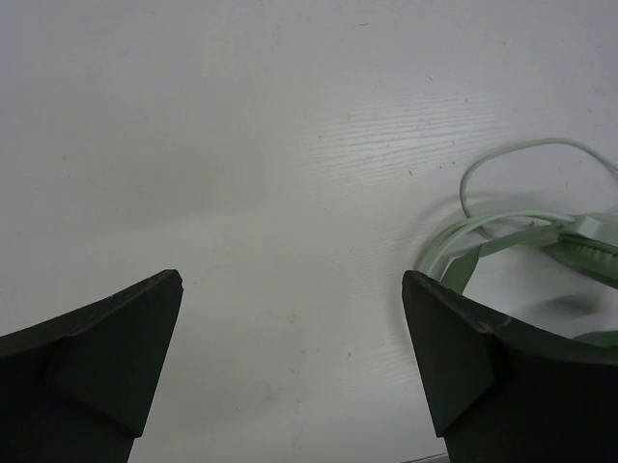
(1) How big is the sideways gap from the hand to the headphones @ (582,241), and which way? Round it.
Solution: right by 23 centimetres
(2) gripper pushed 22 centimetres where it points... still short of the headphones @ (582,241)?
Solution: no
